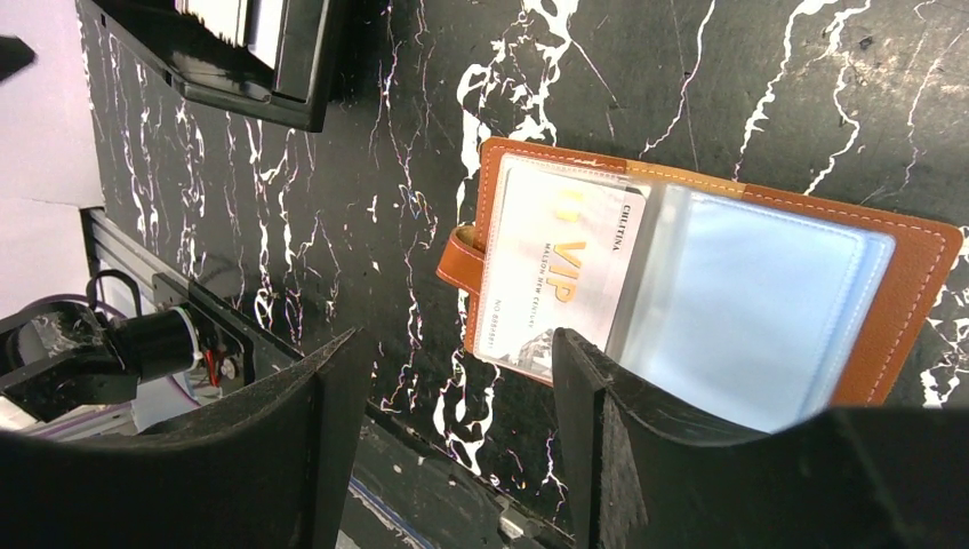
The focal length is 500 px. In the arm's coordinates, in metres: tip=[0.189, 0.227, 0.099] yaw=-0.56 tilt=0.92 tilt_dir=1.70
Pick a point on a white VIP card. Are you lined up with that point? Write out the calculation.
White VIP card: pixel (560, 275)
Going straight down, the gripper lands at: (572, 295)
Offset right in the picture ≈ -0.005 m
Offset up in the picture ≈ 0.008 m
Picture right, in the arm's axes = (cos(yaw), sin(yaw)) = (cos(-0.56), sin(-0.56)) = (0.847, -0.531)
Picture up, in the arm's axes = (-sin(yaw), cos(yaw)) = (0.531, 0.847)
Move = offset right * picture right + offset up * picture up = -0.005 * (0.847, -0.531) + 0.008 * (0.531, 0.847) = (0.000, 0.009) m
New position = tip + move = (0.189, 0.227) + (0.000, 0.009) = (0.189, 0.236) m
Distance to move = sqrt(0.000^2 + 0.009^2) = 0.009 m
Lined up (within 0.02 m)? 0.009 < 0.02, so yes
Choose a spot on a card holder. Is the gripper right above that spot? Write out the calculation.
Card holder: pixel (914, 275)
Going straight down, the gripper lands at: (572, 295)
Offset right in the picture ≈ 0.105 m
Offset up in the picture ≈ 0.020 m
Picture right, in the arm's axes = (cos(yaw), sin(yaw)) = (cos(-0.56), sin(-0.56)) = (0.847, -0.531)
Picture up, in the arm's axes = (-sin(yaw), cos(yaw)) = (0.531, 0.847)
Move = offset right * picture right + offset up * picture up = 0.105 * (0.847, -0.531) + 0.020 * (0.531, 0.847) = (0.100, -0.039) m
New position = tip + move = (0.189, 0.227) + (0.100, -0.039) = (0.289, 0.188) m
Distance to move = sqrt(0.100^2 + (-0.039)^2) = 0.107 m
Lined up (within 0.02 m)? 0.107 >= 0.02, so no
